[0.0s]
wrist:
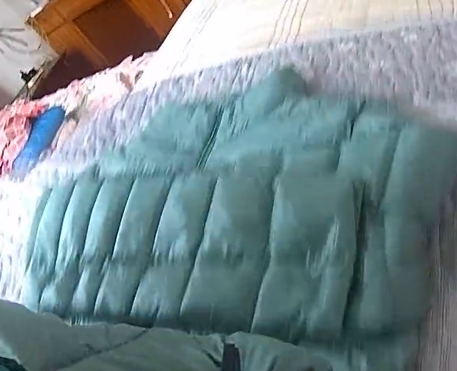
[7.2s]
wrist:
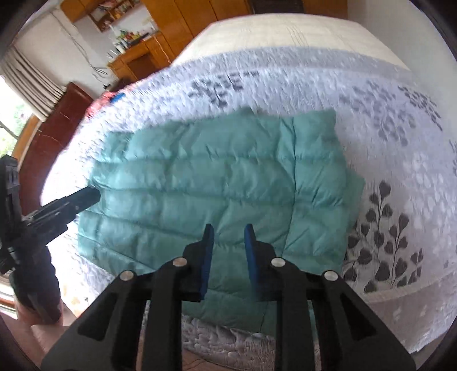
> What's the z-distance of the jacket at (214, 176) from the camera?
8.2 in
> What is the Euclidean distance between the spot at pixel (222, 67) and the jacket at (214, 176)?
14.6 in
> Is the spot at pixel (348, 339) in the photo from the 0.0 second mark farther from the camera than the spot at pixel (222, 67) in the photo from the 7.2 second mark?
No
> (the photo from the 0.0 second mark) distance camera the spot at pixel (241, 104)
17.8 in
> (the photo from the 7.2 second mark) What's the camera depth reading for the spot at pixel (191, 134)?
9.3 in
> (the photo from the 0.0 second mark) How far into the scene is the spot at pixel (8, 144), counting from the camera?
53.7 in
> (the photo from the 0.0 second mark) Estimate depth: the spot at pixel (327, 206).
11.1 in
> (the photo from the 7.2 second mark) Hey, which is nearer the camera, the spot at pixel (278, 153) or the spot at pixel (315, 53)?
The spot at pixel (278, 153)
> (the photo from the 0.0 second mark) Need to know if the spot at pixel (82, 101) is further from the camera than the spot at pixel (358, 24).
Yes
